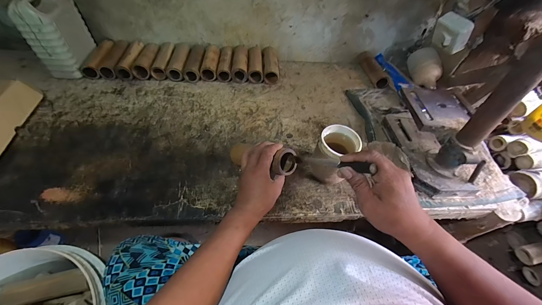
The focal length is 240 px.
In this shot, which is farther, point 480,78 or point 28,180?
point 480,78

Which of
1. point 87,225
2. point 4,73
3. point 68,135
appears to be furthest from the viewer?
point 4,73

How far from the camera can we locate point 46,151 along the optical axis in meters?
0.642

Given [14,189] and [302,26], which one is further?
[302,26]

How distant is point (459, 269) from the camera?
29.7cm

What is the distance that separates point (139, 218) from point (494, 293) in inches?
24.54

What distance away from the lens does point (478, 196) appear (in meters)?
0.588

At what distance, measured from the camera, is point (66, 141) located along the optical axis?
66.3 cm

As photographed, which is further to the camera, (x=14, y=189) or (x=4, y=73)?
(x=4, y=73)

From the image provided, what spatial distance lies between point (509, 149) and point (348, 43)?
2.060 feet

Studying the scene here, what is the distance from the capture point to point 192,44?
0.925m

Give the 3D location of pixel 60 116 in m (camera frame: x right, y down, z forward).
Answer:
(-0.630, -0.109, 0.715)

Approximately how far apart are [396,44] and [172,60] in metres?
0.873

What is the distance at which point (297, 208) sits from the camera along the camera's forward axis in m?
0.570

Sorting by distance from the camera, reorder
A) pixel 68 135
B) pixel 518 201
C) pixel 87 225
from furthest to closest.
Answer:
1. pixel 68 135
2. pixel 518 201
3. pixel 87 225

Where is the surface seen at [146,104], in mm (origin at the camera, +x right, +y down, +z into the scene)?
(-400, -153, 767)

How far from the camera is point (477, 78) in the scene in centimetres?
74.2

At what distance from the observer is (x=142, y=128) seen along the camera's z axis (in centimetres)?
70.5

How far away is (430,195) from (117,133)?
85.4cm

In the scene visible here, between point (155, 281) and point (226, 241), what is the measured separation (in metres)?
0.190

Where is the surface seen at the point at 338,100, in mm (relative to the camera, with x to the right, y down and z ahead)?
(243, -187, 853)

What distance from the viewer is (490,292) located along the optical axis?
28.5cm

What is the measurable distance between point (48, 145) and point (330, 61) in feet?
3.281
